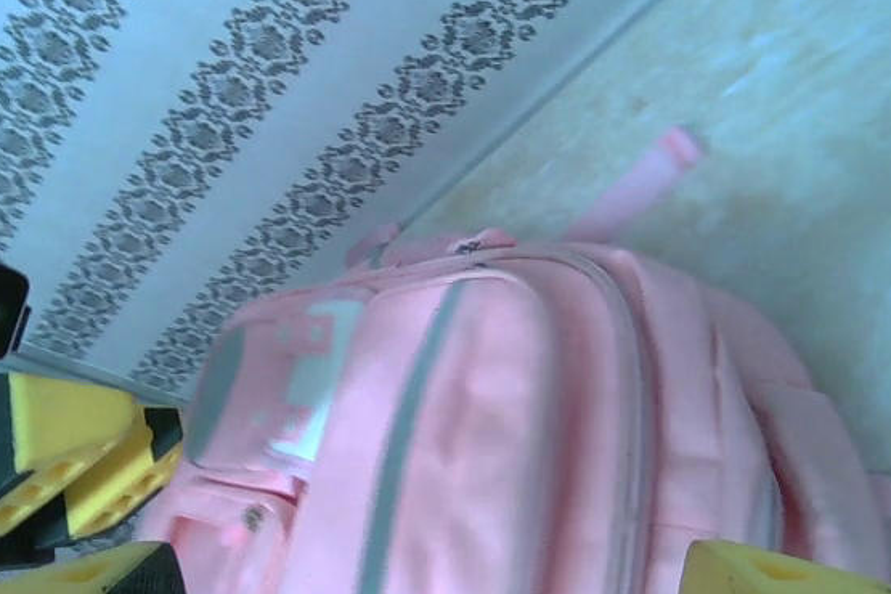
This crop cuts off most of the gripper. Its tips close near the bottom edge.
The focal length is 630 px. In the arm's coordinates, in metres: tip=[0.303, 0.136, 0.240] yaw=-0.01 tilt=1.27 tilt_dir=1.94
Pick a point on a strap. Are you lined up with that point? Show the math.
Strap: at (660, 167)
Spot straight below the gripper: below the picture
Error right in the picture ≈ -0.030 m
Error up in the picture ≈ 0.306 m
Picture right, in the arm's axes = (cos(yaw), sin(yaw)) = (cos(-0.01), sin(-0.01)) = (1.000, -0.010)
Picture up, in the arm's axes = (-sin(yaw), cos(yaw)) = (0.010, 1.000)
Move = error right × picture right + error up × picture up = -0.030 × (1.000, -0.010) + 0.306 × (0.010, 1.000) = (-0.027, 0.306) m
Goal = tip + move = (0.303, 0.136) + (-0.027, 0.306) = (0.276, 0.442) m
Length of the move = √((-0.027)² + 0.306²) = 0.307 m
Lined up (within 0.02 m)? 0.307 ≥ 0.02, so no
